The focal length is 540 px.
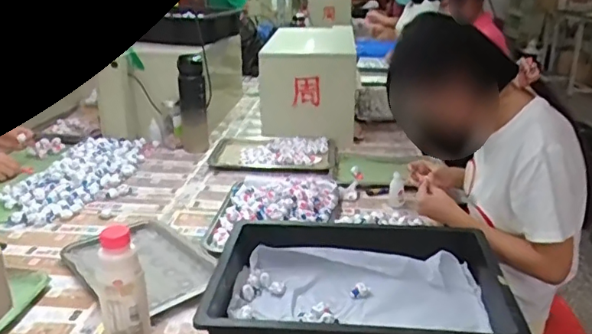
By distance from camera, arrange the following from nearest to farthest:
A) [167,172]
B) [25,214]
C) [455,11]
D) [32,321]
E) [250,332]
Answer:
1. [250,332]
2. [32,321]
3. [25,214]
4. [167,172]
5. [455,11]

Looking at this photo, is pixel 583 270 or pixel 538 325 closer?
pixel 538 325

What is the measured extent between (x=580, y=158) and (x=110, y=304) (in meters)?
0.82

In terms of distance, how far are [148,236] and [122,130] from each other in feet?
1.88

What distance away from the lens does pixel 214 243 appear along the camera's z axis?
3.444 ft

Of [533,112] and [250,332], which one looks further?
[533,112]

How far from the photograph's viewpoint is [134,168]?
4.686 ft

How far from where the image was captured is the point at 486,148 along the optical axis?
107.6 cm

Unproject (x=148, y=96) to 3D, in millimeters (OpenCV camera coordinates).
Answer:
(-438, -210, 1599)

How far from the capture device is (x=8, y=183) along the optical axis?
1305 millimetres

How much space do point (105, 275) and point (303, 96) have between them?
96.0 cm

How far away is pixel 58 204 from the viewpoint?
1.21 meters

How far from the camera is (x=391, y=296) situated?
3.035 feet

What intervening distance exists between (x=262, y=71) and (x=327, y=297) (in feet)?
2.81

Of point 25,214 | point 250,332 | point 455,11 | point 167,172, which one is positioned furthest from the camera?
point 455,11

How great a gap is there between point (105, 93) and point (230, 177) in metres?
0.49

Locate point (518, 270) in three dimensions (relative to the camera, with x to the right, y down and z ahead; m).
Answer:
(0.414, 0.193, 1.000)

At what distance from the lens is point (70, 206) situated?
121.1 centimetres

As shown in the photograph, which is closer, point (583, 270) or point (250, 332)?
point (250, 332)

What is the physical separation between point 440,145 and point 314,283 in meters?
0.55

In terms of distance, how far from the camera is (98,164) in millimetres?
1373

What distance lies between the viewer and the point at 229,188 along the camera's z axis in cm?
130.7

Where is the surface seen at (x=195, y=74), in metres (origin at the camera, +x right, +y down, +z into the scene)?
(-0.280, -0.257, 1.499)
